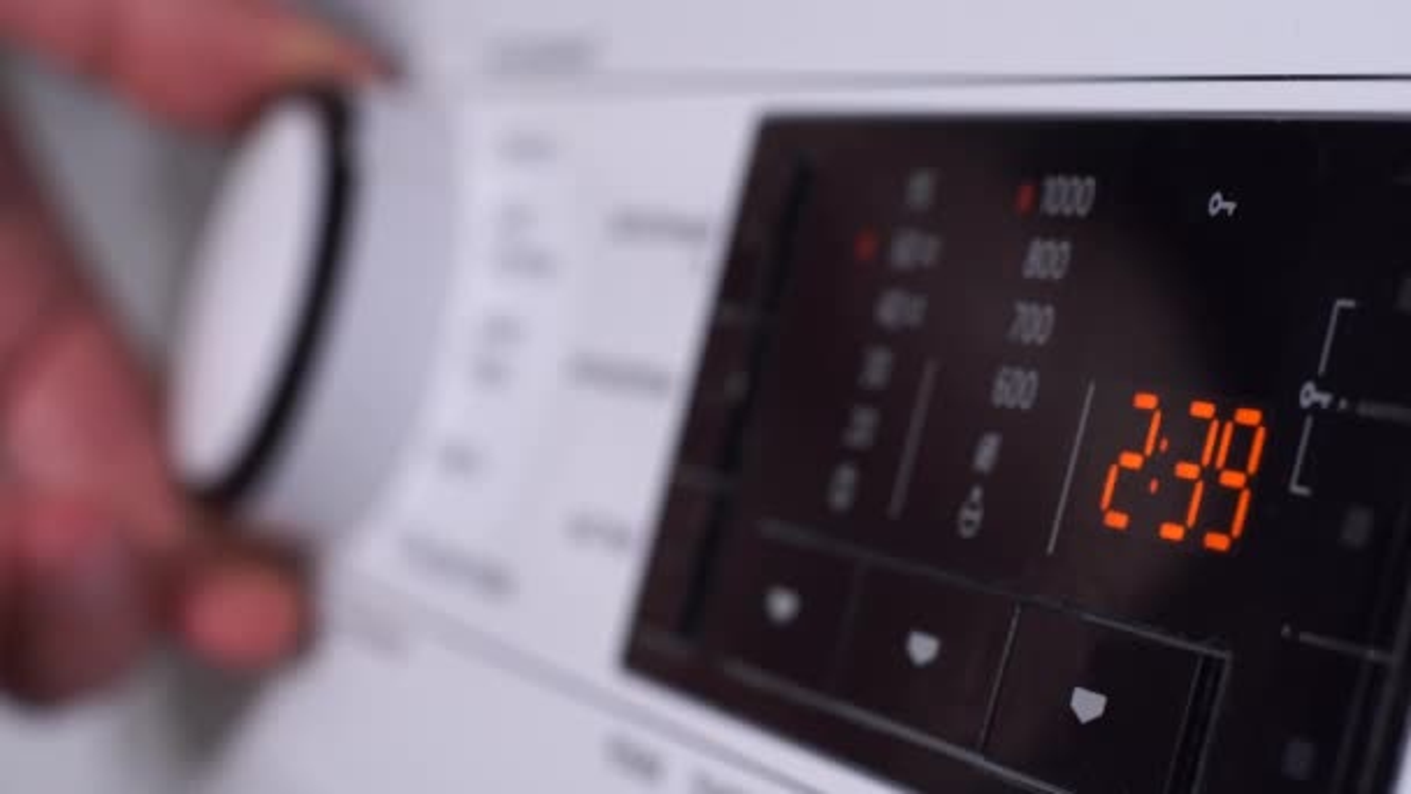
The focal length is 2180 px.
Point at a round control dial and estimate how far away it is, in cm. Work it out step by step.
Location: (316, 309)
Opposite edges: (261, 523), (372, 96)
Apparent size = √((372 - 261)² + (523 - 96)²) = 441 px
True size ≈ 5.8 cm
Depth = focal length × true size / apparent size = 2180 × 5.8 / 441 = 28.7 cm
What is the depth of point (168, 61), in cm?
33.1
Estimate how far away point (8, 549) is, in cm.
30.8
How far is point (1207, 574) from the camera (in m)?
0.214
